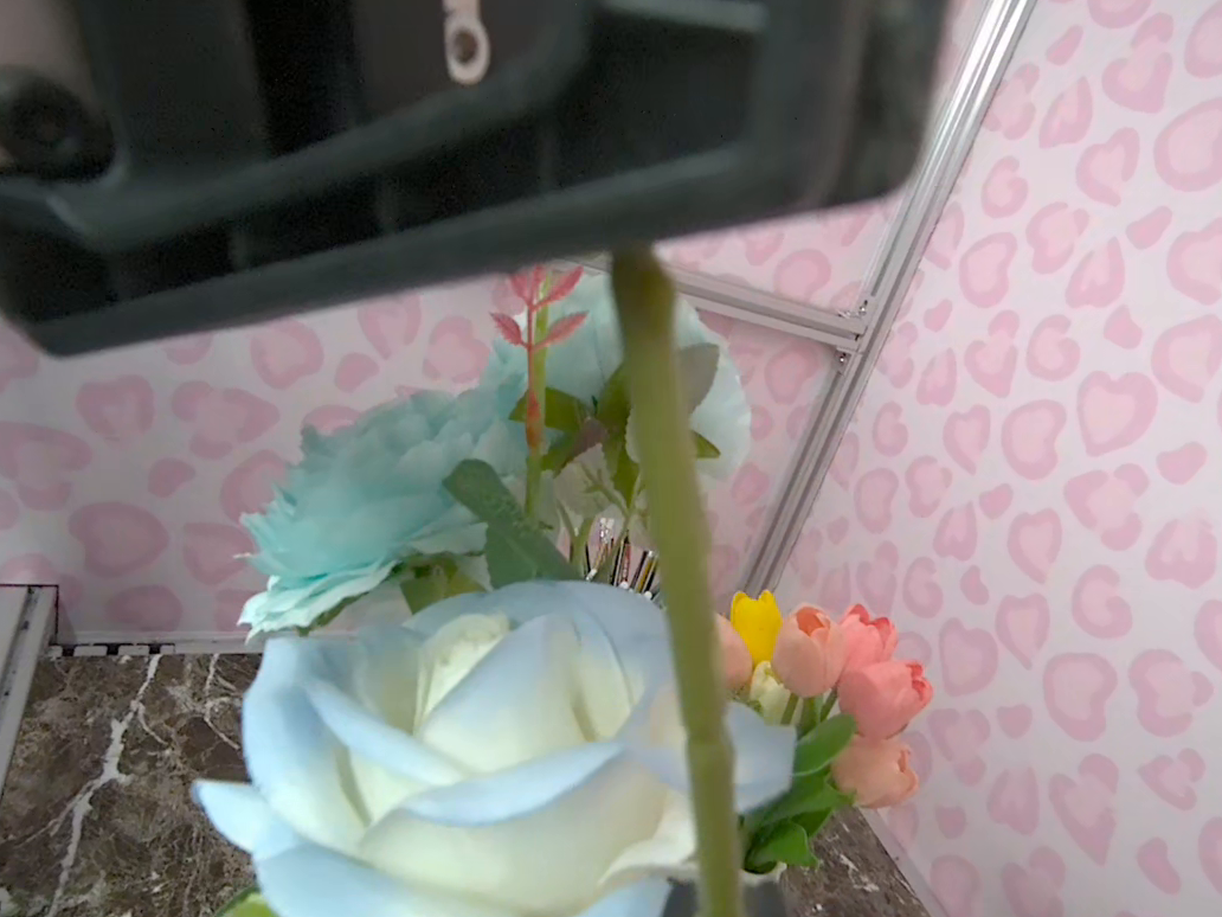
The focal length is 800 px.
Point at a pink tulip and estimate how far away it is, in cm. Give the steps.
Pixel: (887, 690)
Edges: (845, 711), (931, 686)
Span in the image = √((931 - 845)² + (711 - 686)²) = 90 px
Actual span ≈ 4.3 cm
Depth = focal length · actual span / span in the image = 800 · 4.3 / 90 = 38.2 cm
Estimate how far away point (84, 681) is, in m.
0.626
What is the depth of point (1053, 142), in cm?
76.8
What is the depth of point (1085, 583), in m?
0.704
